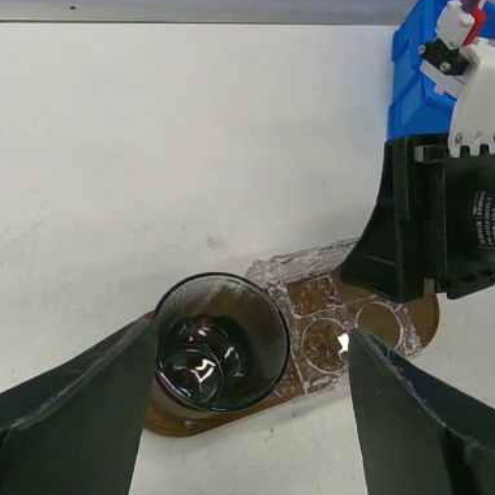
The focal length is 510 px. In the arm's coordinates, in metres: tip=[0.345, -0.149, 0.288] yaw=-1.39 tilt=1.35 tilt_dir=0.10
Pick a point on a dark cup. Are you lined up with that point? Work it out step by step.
Dark cup: pixel (222, 330)
Going straight down, the gripper lands at: (138, 447)
Error right in the image ≈ 0.037 m
Error up in the image ≈ 0.067 m
Image right, in the arm's axes = (cos(yaw), sin(yaw)) = (cos(-1.39), sin(-1.39)) = (0.180, -0.984)
Image up, in the arm's axes = (-sin(yaw), cos(yaw)) = (0.984, 0.180)
Move = error right × image right + error up × image up = 0.037 × (0.180, -0.984) + 0.067 × (0.984, 0.180) = (0.073, -0.024) m
Goal = tip + move = (0.345, -0.149) + (0.073, -0.024) = (0.418, -0.173) m
Length of the move = √(0.073² + (-0.024)²) = 0.077 m
Lined up (within 0.02 m)? 0.077 ≥ 0.02, so no
